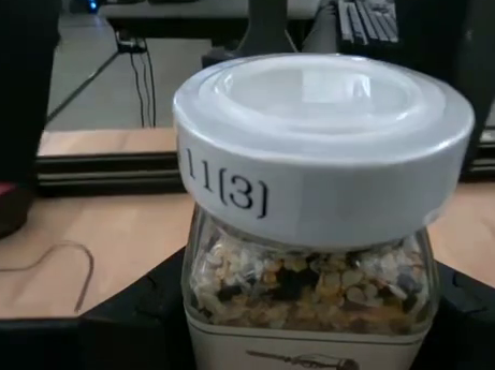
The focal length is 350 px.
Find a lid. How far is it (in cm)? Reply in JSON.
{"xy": [322, 135], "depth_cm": 4.9}
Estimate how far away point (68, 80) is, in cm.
311.5
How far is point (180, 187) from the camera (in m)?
0.429
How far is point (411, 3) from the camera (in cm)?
6.8
